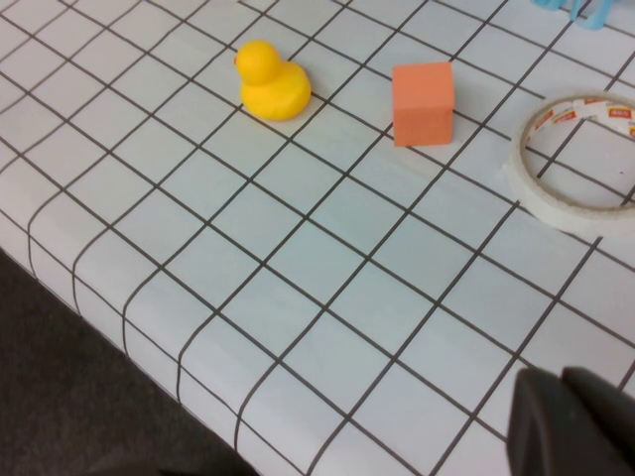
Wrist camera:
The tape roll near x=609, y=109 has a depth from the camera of 36.9 cm.
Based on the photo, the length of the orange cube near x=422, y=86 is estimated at 4.9 cm.
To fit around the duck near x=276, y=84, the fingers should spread 5.4 cm.
